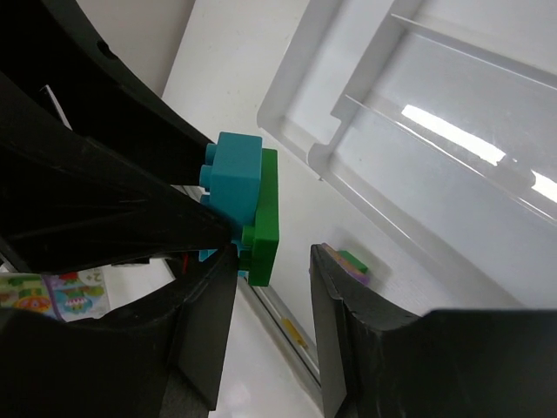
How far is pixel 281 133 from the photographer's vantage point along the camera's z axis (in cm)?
44.0

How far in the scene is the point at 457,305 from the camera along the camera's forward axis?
283mm

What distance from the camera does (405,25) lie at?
324 millimetres

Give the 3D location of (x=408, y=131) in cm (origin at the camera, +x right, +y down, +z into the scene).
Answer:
(11.5, -7.0, 32.1)

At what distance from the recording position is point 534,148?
25.1 centimetres

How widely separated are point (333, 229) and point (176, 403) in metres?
0.317

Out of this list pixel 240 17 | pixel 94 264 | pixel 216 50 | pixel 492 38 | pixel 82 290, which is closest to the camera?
pixel 94 264

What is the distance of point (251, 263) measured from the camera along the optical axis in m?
0.140

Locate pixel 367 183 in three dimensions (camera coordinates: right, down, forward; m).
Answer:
(0.083, -0.024, 0.349)

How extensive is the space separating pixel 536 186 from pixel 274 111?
11.44 inches

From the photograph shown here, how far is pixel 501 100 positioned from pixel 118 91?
0.901 feet

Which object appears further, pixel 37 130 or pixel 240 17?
pixel 240 17

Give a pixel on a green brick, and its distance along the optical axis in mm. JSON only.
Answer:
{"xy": [264, 199], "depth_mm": 144}

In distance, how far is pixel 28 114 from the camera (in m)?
0.103

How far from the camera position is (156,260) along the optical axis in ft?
2.183

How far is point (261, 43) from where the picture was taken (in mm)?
488

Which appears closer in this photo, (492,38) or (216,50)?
(492,38)

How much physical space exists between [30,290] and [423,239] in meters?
0.820
